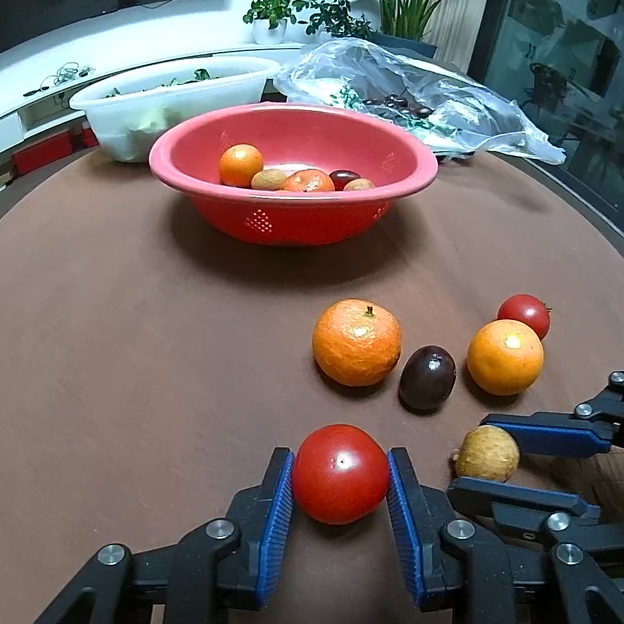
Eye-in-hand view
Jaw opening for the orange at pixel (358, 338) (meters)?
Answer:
Around 0.038 meters.
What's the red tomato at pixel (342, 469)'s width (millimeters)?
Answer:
Around 29 millimeters.
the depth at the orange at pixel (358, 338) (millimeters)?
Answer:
Around 149 millimeters.
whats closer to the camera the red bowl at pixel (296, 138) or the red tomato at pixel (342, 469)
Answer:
The red tomato.
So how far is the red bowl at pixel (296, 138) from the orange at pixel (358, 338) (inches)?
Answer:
Around 9.3 inches.
